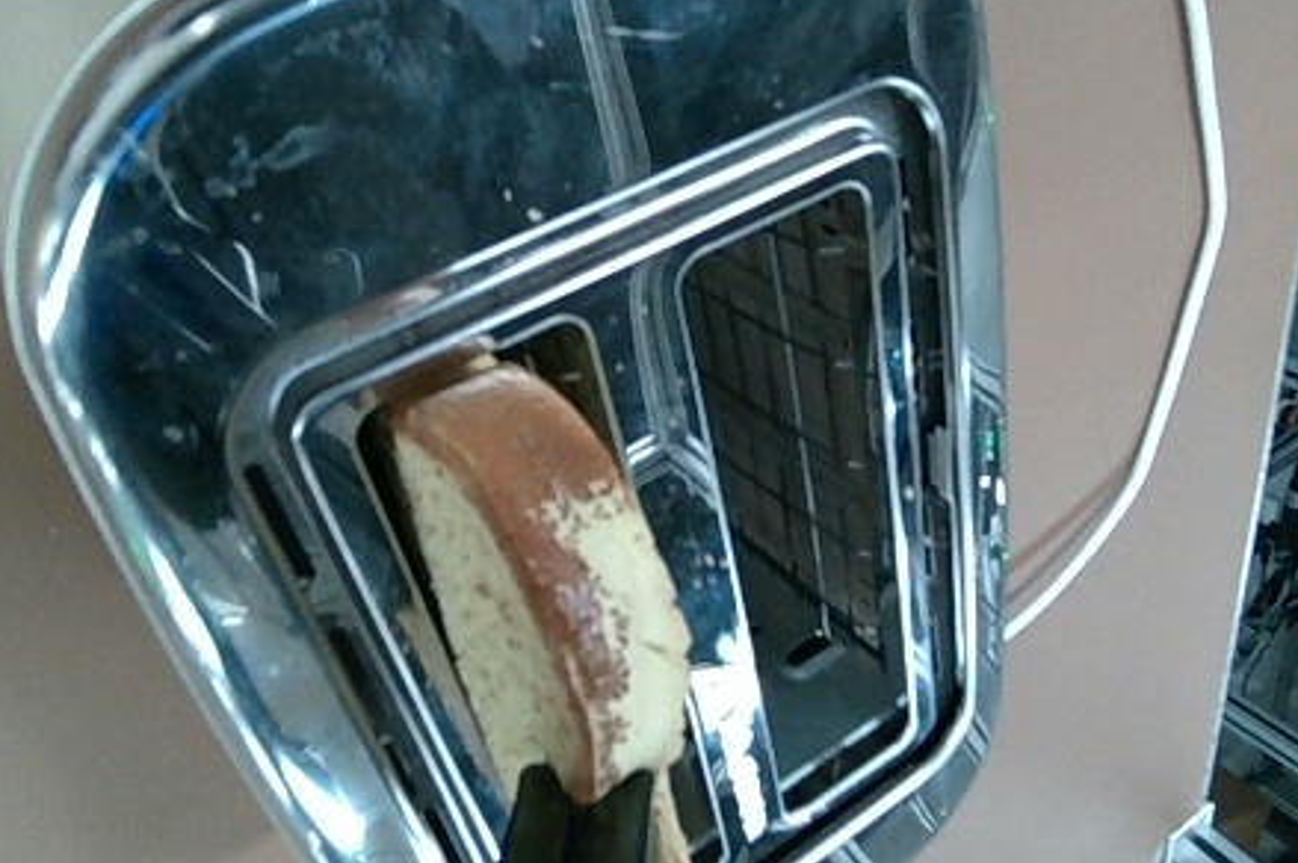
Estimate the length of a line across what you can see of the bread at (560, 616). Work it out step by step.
True size: about 5.7 cm
Opposite edges: (472, 361), (617, 780)
Size in the image = sqrt((617 - 472)^2 + (780 - 361)^2) = 443 px
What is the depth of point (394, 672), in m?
0.172
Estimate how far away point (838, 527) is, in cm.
24.8
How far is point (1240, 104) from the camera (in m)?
0.531
